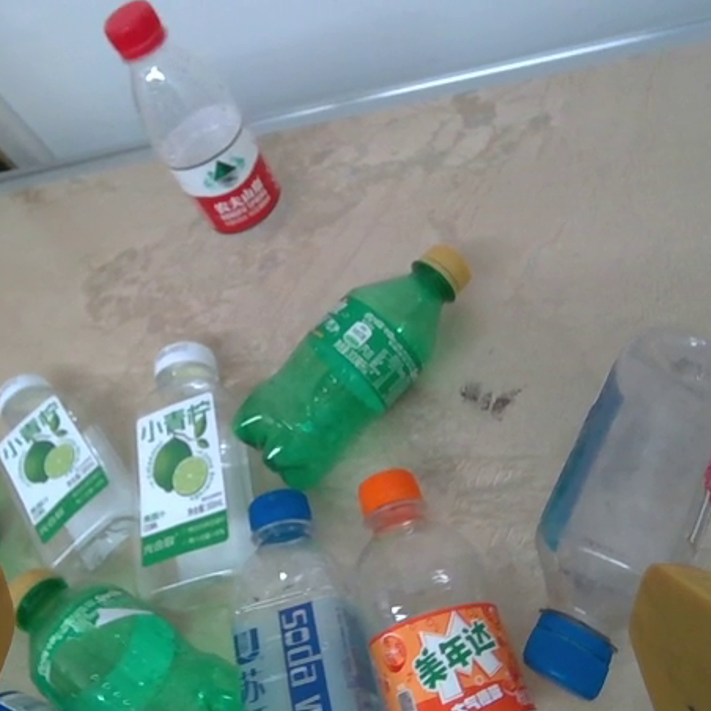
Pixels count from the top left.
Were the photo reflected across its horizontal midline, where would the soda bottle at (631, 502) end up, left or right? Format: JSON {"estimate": "right"}
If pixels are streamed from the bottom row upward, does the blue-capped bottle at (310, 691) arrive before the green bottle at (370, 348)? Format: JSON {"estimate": "yes"}
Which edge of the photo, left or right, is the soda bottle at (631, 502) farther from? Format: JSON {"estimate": "left"}
